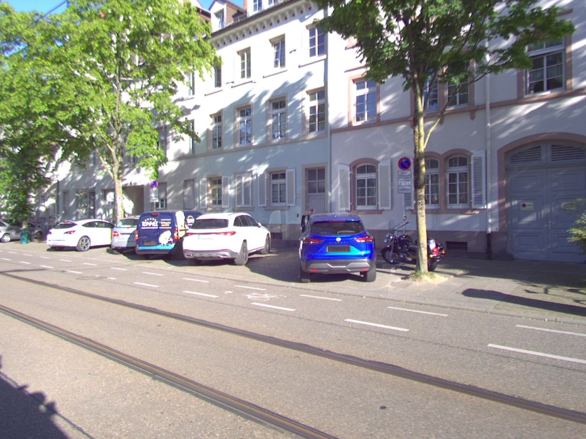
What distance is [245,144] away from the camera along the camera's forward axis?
66.2 ft

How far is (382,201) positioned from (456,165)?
9.43ft

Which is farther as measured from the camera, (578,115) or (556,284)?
(578,115)

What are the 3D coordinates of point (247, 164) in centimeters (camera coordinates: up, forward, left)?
(261, 1988, 223)

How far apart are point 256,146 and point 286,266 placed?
797 centimetres

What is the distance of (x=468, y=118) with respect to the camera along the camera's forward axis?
13.5m

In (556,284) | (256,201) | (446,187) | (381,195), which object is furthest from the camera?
(256,201)

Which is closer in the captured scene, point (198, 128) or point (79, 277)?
point (79, 277)

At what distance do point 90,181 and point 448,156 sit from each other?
2602 centimetres

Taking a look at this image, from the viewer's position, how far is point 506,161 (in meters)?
12.9

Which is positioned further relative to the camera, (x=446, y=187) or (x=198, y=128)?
(x=198, y=128)

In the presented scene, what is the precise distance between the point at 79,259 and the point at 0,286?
8.69 m

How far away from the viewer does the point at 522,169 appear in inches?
502

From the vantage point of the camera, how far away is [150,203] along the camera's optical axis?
20.9m

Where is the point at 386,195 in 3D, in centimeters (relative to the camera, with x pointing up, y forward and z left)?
(88, 1526, -347)

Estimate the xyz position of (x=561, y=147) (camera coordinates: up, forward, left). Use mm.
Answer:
(2075, 12201, -7904)

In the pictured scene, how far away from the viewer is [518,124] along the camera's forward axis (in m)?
12.6

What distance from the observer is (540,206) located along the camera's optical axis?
12503 mm

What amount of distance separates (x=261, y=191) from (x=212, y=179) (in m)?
3.62

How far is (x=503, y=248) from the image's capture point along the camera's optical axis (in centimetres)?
1288

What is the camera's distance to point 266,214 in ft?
62.7

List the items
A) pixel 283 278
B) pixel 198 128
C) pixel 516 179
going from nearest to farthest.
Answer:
pixel 283 278 < pixel 516 179 < pixel 198 128

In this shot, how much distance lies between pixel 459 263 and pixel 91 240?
53.3ft
